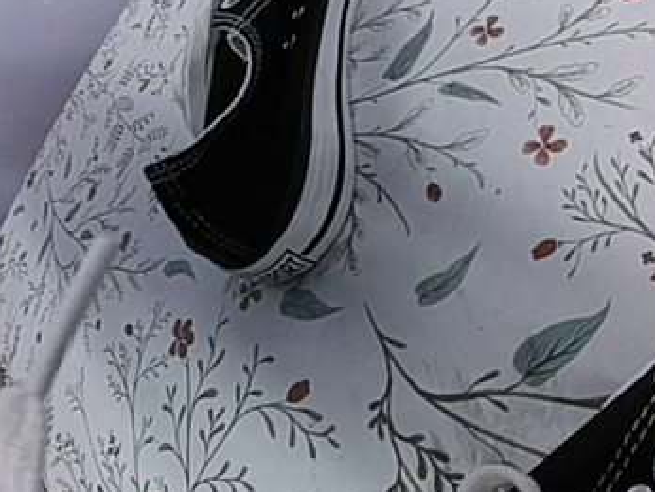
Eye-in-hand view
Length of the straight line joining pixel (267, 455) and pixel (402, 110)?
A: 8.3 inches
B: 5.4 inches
B: 5.4 inches
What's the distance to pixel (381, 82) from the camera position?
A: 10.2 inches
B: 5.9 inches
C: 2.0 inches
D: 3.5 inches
A: 10.2 inches
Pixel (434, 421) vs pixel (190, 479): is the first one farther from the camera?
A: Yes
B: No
B: No
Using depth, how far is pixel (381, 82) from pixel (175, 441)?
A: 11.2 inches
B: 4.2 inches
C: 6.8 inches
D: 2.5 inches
C: 6.8 inches
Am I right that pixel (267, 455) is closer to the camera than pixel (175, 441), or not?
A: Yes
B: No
A: Yes
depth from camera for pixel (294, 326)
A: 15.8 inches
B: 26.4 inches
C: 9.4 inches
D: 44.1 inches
C: 9.4 inches
